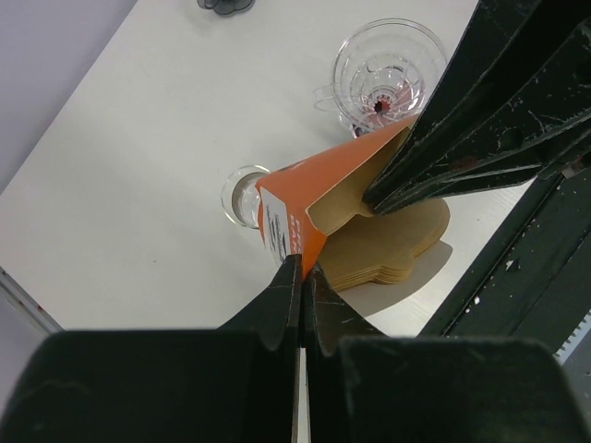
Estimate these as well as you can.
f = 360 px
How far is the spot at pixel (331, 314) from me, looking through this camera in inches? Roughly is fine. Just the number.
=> 3
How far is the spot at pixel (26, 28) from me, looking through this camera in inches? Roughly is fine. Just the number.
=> 21
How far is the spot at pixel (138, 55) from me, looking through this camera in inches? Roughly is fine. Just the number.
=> 24
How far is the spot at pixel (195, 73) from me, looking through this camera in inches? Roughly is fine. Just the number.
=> 23
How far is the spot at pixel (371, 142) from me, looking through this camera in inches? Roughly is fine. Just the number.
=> 7
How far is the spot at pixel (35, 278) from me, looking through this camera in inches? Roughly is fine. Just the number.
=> 24
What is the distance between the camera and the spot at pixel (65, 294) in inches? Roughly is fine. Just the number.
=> 24
